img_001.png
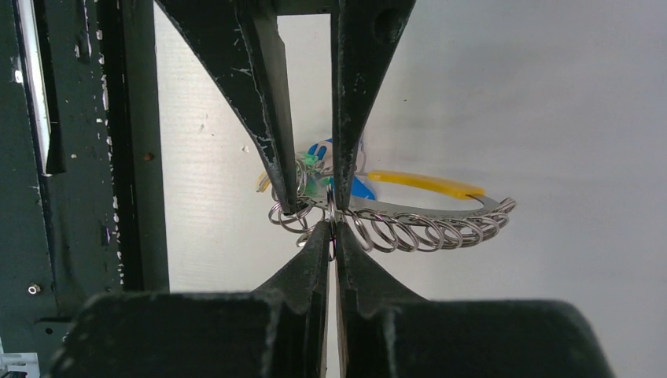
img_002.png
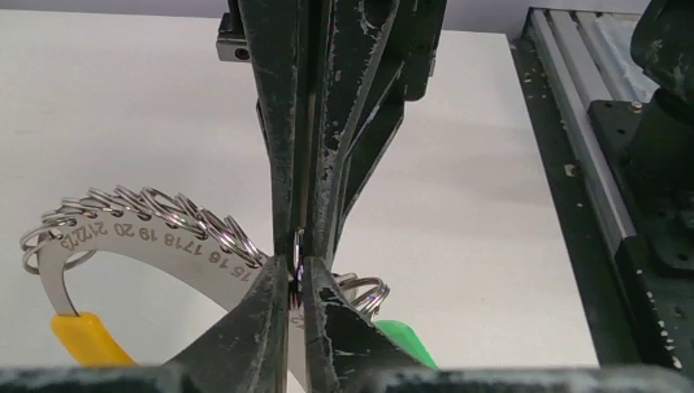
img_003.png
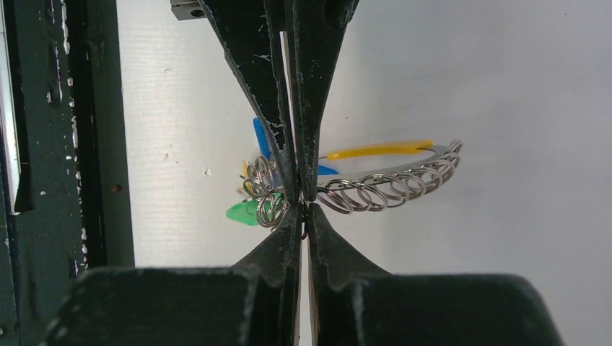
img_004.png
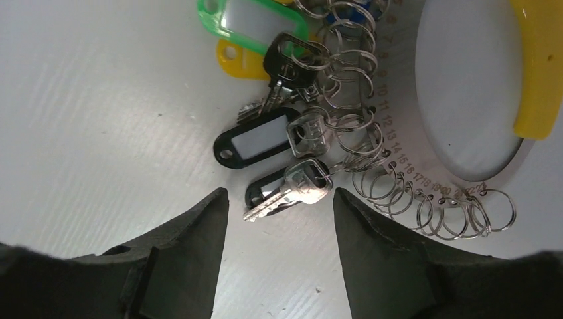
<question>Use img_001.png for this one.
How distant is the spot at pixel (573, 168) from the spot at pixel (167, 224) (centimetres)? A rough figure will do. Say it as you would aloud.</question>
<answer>thirty-five centimetres</answer>
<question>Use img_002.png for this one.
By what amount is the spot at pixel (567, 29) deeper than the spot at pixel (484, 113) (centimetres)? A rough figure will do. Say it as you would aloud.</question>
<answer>thirteen centimetres</answer>
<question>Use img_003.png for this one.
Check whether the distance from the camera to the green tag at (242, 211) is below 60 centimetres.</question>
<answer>yes</answer>
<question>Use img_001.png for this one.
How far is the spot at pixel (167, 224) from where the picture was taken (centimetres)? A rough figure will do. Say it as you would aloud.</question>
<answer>thirty centimetres</answer>
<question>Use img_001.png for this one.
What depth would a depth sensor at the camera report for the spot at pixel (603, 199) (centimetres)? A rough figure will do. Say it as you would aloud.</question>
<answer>twenty-nine centimetres</answer>
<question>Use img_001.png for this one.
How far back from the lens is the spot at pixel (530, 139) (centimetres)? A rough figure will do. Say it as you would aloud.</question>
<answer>twenty-eight centimetres</answer>
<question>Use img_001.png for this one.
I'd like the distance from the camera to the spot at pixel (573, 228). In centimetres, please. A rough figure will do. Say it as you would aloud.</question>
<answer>thirty centimetres</answer>
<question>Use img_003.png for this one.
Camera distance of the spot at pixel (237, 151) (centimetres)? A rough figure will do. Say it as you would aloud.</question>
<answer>twenty-eight centimetres</answer>
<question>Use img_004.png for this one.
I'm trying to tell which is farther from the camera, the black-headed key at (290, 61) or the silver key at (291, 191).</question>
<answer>the silver key</answer>
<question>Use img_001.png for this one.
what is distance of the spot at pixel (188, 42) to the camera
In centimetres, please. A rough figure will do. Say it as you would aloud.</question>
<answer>eight centimetres</answer>
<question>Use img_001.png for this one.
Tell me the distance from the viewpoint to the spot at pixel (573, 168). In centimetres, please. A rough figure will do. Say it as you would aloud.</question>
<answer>twenty-eight centimetres</answer>
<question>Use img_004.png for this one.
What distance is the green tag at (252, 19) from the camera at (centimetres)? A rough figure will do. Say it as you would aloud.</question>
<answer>twelve centimetres</answer>
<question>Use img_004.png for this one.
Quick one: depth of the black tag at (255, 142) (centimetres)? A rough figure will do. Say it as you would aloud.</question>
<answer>fourteen centimetres</answer>
